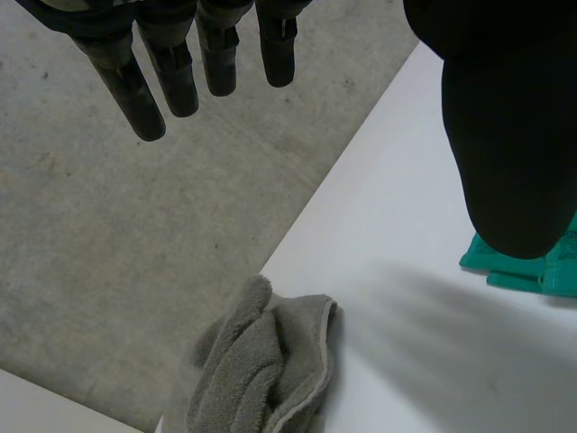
Does the gap between the lens and the spot at 215,59 exceed 7 inches? True or false?
Answer:
False
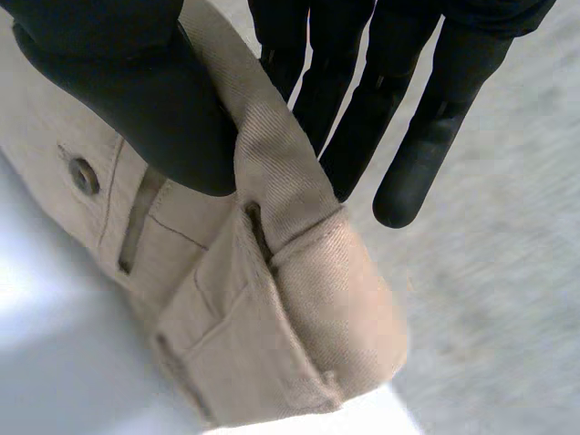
Does the gap between the lens and the spot at 494,274 exceed 10 inches? True or false?
Answer:
True
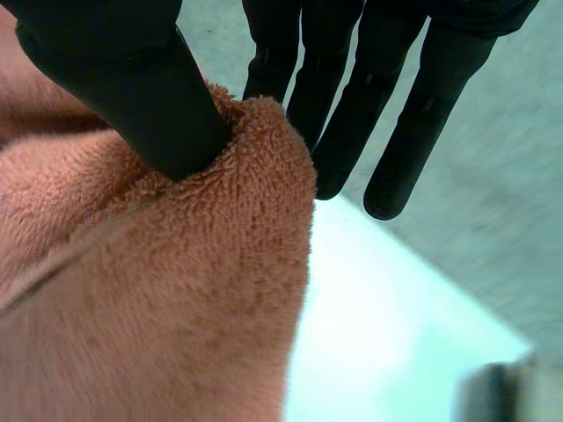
Does the gap between the lens and the spot at 494,48 exceed 10 inches? True or false?
Answer:
True
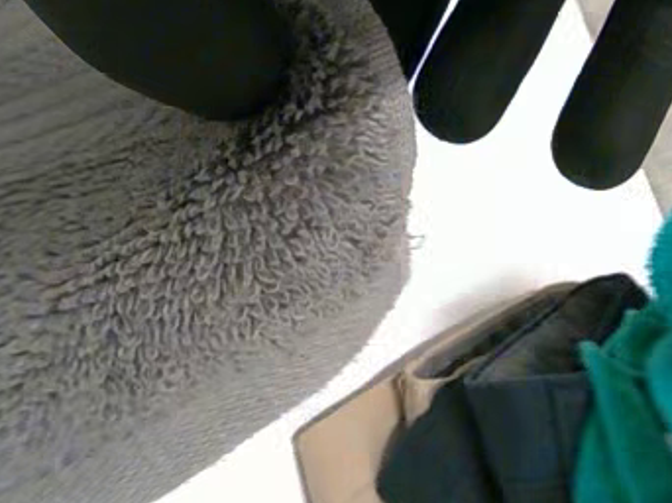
Does the gap between the lens and the dark garment seen at 498,466 exceed 5.4 inches? True or false?
Answer:
True
